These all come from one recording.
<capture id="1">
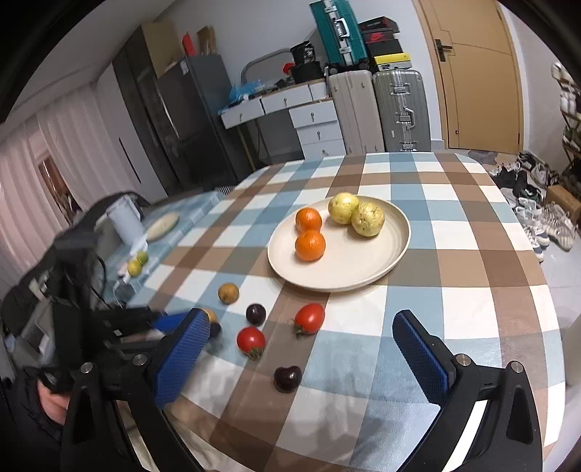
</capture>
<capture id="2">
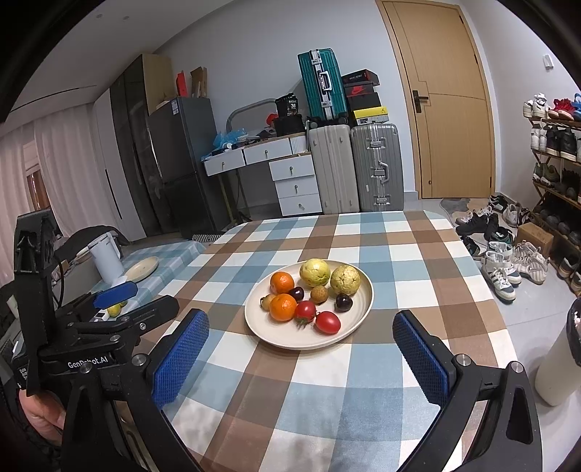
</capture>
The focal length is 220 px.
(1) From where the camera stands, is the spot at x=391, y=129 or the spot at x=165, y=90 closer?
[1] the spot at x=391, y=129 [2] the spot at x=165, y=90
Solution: 1
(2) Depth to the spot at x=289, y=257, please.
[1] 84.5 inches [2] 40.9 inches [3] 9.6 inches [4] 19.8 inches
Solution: 4
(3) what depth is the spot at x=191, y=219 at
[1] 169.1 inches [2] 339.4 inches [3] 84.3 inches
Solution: 3
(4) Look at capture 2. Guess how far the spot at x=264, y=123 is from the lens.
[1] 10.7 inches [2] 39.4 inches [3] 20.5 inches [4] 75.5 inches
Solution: 4
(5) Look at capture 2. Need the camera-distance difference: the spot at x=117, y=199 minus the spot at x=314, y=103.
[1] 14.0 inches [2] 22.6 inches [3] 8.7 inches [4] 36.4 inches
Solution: 4
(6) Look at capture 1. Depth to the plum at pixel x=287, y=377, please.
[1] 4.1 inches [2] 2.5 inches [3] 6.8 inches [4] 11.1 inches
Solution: 3
